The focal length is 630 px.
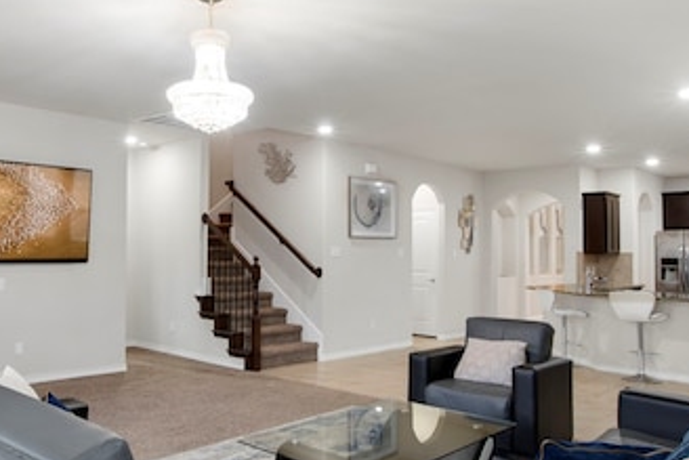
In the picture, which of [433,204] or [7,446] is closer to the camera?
[7,446]

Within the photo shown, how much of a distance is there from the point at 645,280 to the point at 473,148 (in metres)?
4.66

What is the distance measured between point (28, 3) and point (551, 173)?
8.20m

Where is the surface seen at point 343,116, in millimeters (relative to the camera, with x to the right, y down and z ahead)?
(-47, -1086, 6240)

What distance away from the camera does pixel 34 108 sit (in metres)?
5.50

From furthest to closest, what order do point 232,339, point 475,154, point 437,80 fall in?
point 475,154 → point 232,339 → point 437,80

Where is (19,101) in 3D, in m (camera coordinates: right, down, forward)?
(-2.87, -1.13, 5.29)

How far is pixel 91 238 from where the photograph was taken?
5962 millimetres

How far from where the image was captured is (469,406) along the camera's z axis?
404 cm

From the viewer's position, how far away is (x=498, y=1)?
11.5 ft

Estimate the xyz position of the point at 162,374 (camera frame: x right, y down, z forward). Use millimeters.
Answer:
(-1820, 1446, 6064)

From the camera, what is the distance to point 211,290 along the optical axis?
748 centimetres

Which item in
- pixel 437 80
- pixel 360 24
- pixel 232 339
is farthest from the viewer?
pixel 232 339

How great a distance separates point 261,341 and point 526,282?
236 inches

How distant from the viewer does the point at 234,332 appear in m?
6.84

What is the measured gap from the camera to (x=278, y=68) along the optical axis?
4.56 meters

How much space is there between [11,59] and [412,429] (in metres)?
3.53

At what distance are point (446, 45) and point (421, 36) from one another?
9.4 inches

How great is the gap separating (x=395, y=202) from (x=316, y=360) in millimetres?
2433

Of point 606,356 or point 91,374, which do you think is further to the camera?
point 606,356

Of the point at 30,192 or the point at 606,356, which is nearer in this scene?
the point at 30,192

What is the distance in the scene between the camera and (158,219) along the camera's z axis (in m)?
7.82

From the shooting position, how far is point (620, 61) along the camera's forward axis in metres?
4.67
